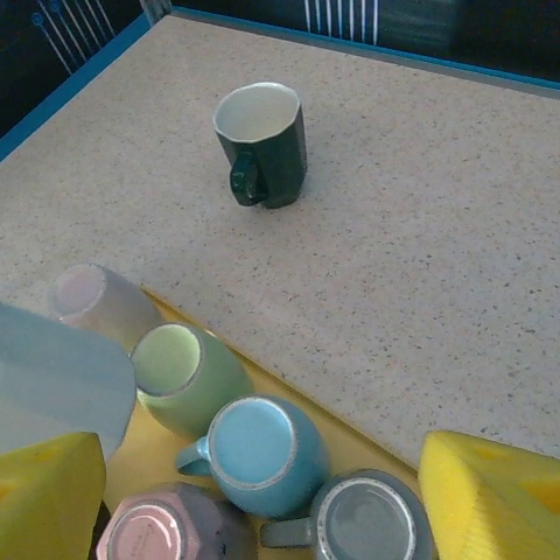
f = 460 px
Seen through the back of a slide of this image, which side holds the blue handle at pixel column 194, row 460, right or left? right
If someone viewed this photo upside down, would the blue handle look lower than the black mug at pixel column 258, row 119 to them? no
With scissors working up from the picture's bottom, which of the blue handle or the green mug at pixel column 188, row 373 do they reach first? the blue handle
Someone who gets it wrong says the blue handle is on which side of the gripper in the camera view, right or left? right
